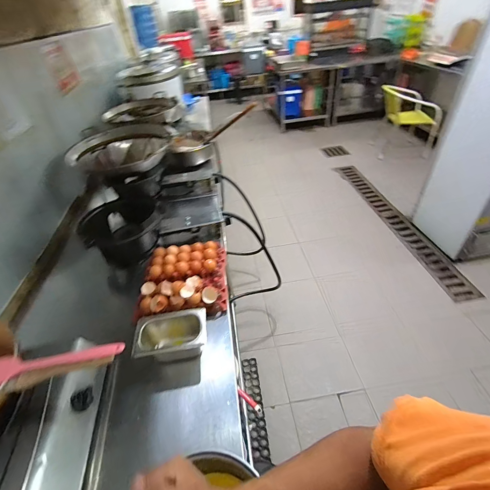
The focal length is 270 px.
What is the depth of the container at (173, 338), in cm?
72.5
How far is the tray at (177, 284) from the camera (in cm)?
90.1
